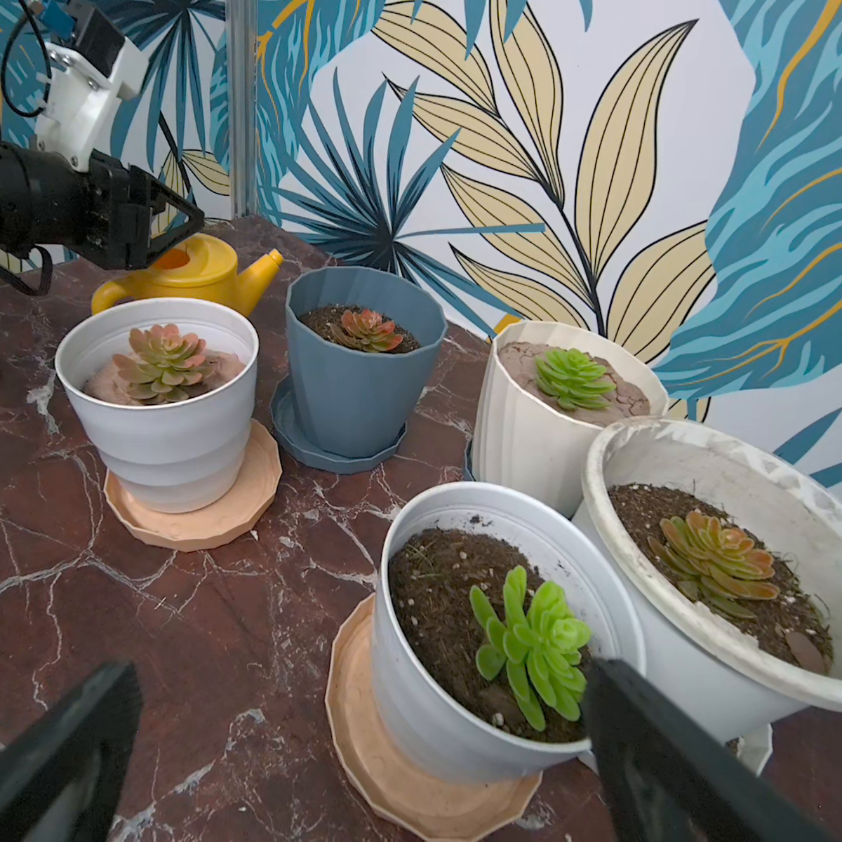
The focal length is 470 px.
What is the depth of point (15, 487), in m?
0.370
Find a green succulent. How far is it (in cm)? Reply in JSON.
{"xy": [533, 644], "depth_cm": 21.7}
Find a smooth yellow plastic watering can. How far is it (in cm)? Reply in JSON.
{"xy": [196, 270], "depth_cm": 40.4}
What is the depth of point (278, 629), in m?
0.321
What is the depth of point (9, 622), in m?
0.299
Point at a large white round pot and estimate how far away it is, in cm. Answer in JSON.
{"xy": [716, 673], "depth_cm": 22.0}
